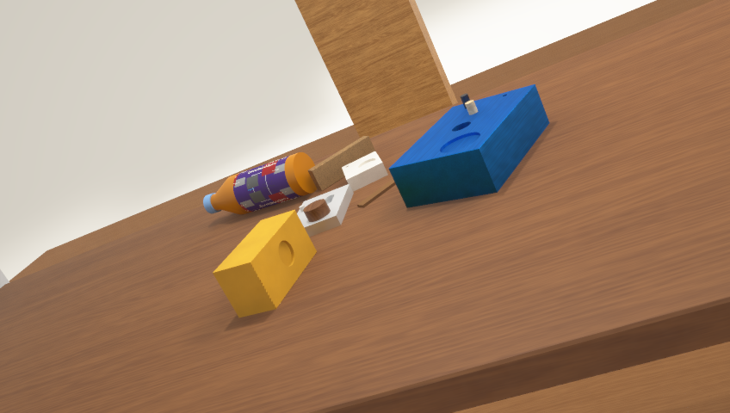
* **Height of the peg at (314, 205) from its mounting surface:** 15 mm
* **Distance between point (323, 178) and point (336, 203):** 132 mm
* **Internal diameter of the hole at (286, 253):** 27 mm
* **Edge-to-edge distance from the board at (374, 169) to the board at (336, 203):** 6 mm
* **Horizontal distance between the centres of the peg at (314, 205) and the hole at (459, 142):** 200 mm
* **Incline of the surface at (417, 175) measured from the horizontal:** 90 deg
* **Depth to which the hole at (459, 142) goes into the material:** 3 mm
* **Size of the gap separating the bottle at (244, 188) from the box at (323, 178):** 5 mm
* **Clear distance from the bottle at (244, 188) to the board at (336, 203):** 48 mm
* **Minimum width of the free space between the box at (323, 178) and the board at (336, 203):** 60 mm
